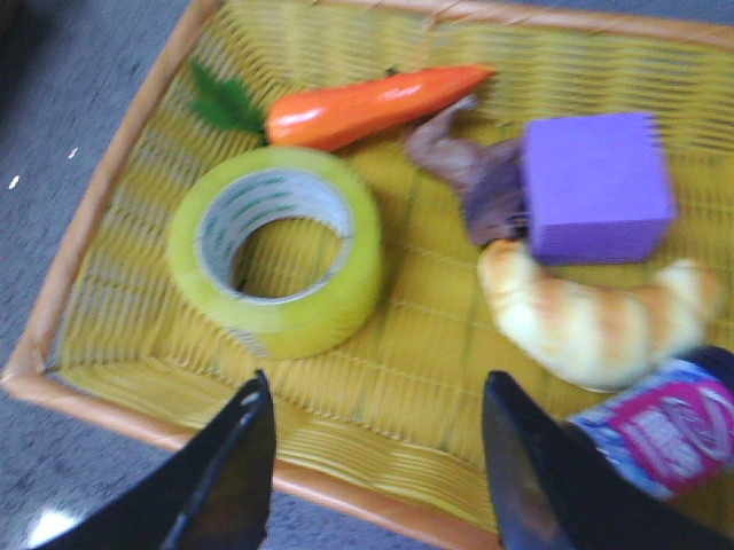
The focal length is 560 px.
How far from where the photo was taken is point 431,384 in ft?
0.99

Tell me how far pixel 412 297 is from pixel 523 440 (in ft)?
0.79

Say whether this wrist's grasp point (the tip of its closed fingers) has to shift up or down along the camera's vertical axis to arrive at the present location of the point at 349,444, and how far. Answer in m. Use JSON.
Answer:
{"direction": "down", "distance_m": 0.053}

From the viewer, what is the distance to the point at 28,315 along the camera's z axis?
0.35m

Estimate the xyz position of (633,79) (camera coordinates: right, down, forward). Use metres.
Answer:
(0.151, -0.106, 0.327)

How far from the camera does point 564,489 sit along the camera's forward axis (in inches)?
2.87

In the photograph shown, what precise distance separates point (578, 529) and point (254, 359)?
27.1cm

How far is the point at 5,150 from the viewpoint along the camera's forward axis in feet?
1.35

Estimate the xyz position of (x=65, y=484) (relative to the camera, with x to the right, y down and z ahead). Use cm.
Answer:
(-16.5, 12.0, 30.7)

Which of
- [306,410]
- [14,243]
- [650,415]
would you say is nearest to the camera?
[650,415]

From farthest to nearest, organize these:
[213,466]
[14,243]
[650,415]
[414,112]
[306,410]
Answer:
[14,243] > [414,112] > [306,410] > [650,415] > [213,466]

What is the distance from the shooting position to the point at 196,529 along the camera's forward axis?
72 millimetres

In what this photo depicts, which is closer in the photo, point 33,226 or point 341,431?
point 341,431

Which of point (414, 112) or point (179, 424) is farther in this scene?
point (414, 112)

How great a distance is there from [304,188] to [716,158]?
0.25 m

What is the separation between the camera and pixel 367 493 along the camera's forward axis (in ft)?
0.72

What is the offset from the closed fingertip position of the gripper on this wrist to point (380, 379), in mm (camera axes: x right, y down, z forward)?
(4, 32, 189)

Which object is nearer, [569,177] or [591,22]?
[569,177]

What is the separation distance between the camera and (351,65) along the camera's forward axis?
0.38 metres

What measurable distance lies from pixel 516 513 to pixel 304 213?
10.87 inches

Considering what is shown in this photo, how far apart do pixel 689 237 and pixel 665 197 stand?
0.07 m

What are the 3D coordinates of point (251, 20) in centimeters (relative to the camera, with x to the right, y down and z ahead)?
(-8.0, -16.2, 37.7)

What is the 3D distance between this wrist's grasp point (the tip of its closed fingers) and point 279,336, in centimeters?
16.7

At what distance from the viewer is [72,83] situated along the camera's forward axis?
437 millimetres

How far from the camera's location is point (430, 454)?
0.28 meters

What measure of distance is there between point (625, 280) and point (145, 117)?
0.29m

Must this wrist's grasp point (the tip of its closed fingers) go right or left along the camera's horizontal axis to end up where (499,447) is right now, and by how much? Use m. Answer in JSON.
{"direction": "right", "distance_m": 0.022}
